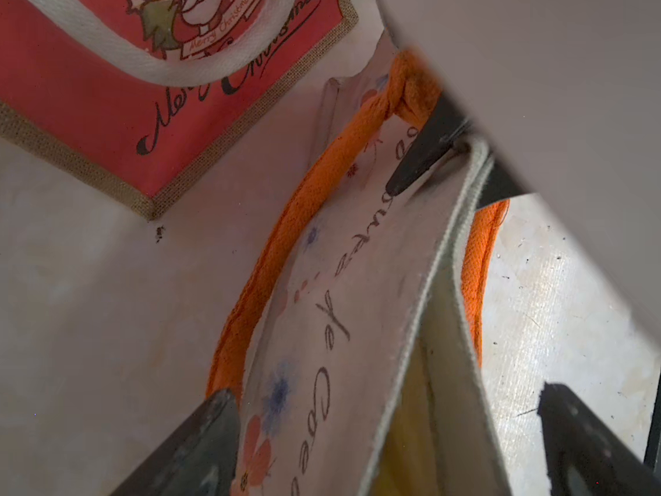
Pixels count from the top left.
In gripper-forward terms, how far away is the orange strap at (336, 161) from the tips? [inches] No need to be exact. approx. 4 in
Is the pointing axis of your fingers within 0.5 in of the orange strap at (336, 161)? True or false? false
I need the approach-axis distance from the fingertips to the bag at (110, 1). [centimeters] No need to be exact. approx. 15 cm
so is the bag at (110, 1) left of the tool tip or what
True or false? true
